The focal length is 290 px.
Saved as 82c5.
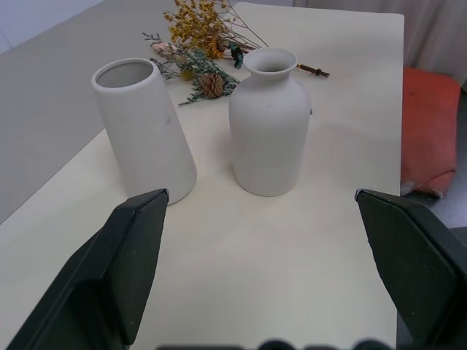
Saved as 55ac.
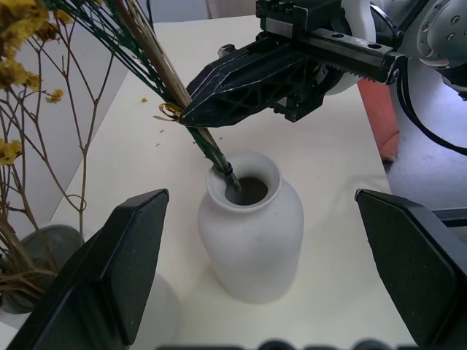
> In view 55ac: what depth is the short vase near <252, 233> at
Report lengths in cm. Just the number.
17.8
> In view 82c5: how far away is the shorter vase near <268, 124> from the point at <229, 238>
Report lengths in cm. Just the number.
11.6
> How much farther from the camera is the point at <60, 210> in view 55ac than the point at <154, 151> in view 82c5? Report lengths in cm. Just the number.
6.4
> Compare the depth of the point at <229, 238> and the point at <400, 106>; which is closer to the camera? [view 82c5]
point at <229, 238>
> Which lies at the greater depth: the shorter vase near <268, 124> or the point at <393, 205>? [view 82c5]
shorter vase near <268, 124>
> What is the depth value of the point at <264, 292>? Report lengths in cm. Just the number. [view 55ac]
23.7
